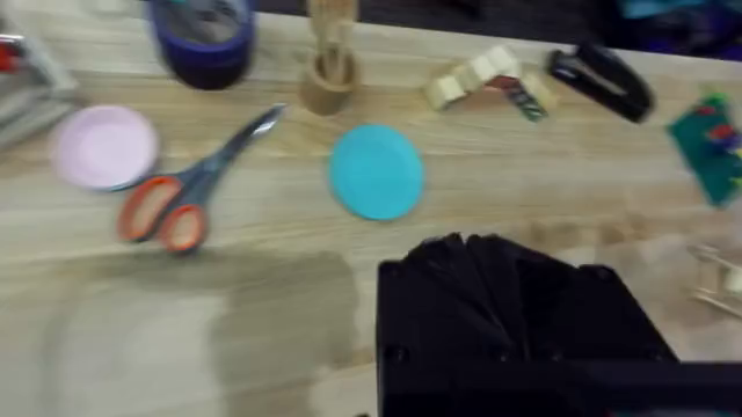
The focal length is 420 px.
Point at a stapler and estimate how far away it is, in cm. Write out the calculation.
Pixel: (622, 92)
Endpoints: (560, 51), (653, 104)
Size in the image = sqrt((653 - 560)^2 + (104 - 51)^2) = 107 px
Physical size: about 16.1 cm
Distance = focal length * physical size / size in the image = 420 * 16.1 / 107 = 63.2 cm
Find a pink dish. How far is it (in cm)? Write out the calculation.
Pixel: (104, 148)
Endpoints: (105, 105), (105, 189)
Size in the image = 189 - 105 = 84 px
Physical size: about 8.1 cm
Distance = focal length * physical size / size in the image = 420 * 8.1 / 84 = 40.5 cm
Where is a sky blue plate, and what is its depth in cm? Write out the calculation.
Pixel: (377, 172)
Endpoints: (329, 172), (423, 172)
Size in the image = 423 - 329 = 94 px
Physical size: about 11.5 cm
Distance = focal length * physical size / size in the image = 420 * 11.5 / 94 = 51.4 cm
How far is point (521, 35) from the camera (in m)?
1.804
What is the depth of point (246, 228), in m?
0.433
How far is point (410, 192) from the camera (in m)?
0.499
